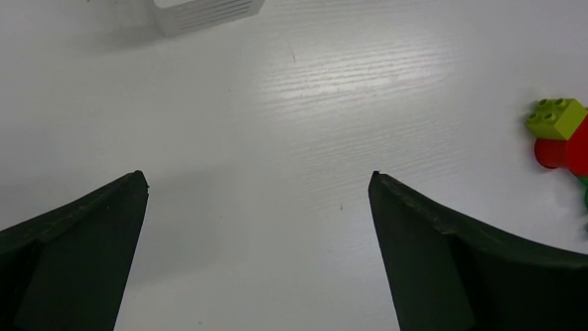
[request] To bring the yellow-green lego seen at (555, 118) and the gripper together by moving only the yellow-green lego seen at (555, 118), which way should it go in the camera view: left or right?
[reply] Left.
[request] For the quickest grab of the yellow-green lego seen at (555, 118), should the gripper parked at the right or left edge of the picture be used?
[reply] Right.
